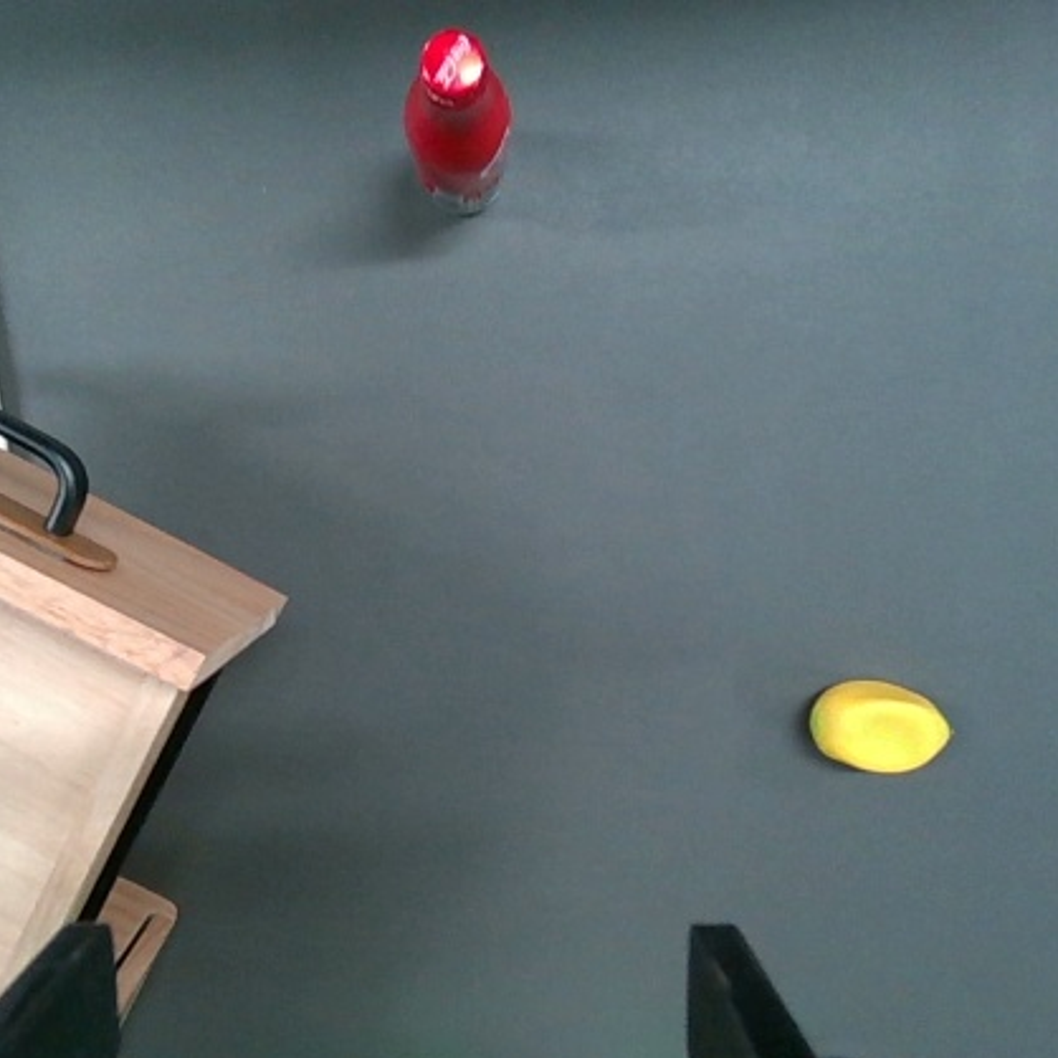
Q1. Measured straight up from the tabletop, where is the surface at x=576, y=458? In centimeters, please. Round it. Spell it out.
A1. zero centimetres

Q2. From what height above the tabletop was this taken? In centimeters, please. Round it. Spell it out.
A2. sixty-two centimetres

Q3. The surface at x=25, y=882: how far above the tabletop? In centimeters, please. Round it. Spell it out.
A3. twenty-one centimetres

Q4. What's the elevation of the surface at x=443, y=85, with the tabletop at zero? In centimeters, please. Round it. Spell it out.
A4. eighteen centimetres

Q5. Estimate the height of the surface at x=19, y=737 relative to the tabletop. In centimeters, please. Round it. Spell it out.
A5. twenty-one centimetres

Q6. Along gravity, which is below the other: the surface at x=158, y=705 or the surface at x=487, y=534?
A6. the surface at x=487, y=534

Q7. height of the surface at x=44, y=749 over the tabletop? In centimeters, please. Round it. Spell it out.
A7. twenty-one centimetres

